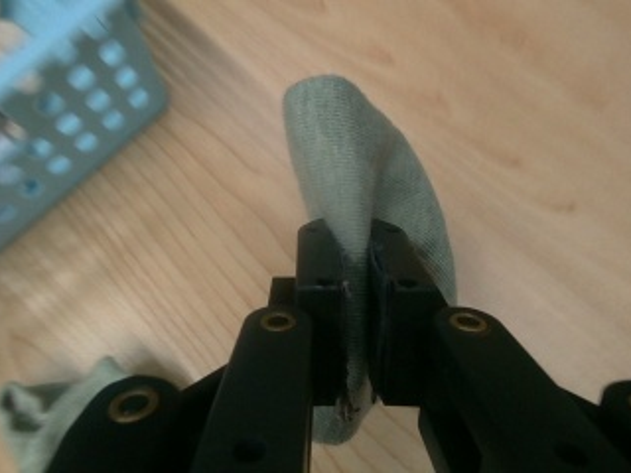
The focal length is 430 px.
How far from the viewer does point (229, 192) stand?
0.204 metres

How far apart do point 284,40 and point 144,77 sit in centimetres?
8.2

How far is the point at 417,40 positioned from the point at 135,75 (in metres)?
0.148

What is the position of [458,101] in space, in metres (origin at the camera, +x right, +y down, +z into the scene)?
(0.074, -0.070, 0.224)

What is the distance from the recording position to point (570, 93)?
0.229 meters

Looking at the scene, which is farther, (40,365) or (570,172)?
(570,172)

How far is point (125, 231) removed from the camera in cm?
19.6

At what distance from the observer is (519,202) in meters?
0.210

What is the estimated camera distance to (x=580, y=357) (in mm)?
190

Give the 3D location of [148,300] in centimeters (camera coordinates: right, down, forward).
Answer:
(-7.4, 2.8, 18.8)

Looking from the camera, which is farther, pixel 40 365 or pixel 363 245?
pixel 40 365

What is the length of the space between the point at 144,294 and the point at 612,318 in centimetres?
21.0

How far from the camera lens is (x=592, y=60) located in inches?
9.29

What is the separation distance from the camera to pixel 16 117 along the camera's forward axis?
5.72 inches

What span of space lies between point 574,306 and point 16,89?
23.2cm

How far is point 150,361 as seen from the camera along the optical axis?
181 millimetres

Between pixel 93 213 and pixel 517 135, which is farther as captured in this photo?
pixel 517 135
